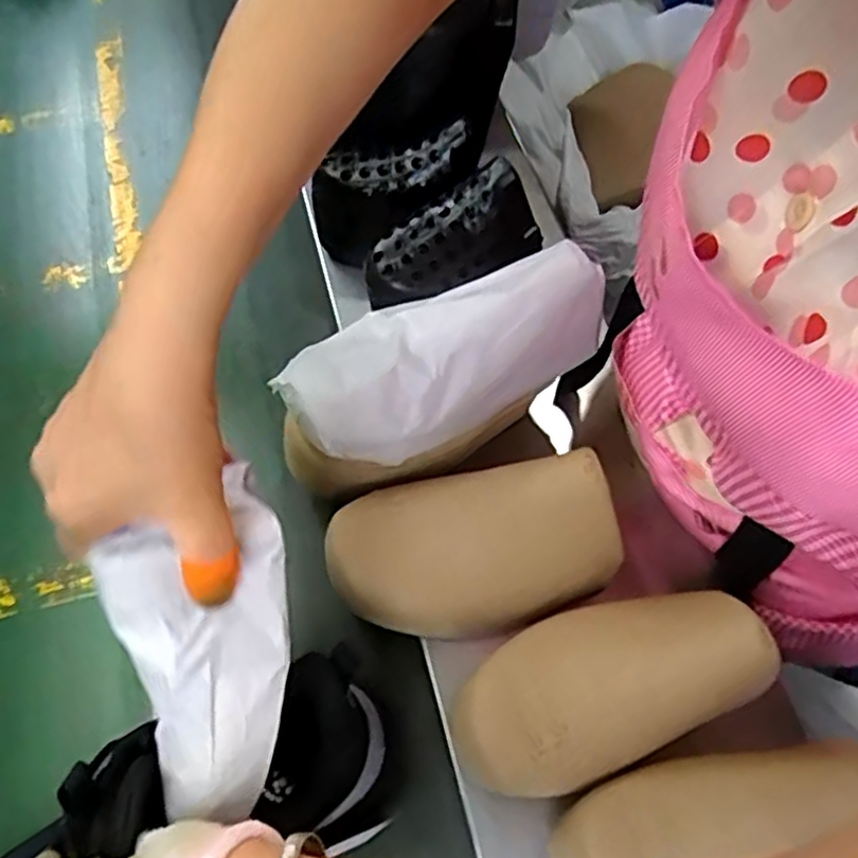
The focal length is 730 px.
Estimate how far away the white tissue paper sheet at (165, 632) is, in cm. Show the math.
Opposite edges: (149, 524), (242, 821)
True size ≈ 14.3 cm
Size in the image = sqrt((242 - 149)^2 + (821 - 524)^2) = 311 px
Distance from the camera = focal length * true size / size in the image = 730 * 14.3 / 311 = 33.6 cm
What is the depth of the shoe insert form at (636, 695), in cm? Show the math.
Opposite edges: (459, 757), (752, 610)
True size ≈ 20.1 cm
Size in the image = sqrt((752 - 459)^2 + (757 - 610)^2) = 328 px
Distance from the camera = focal length * true size / size in the image = 730 * 20.1 / 328 = 44.7 cm
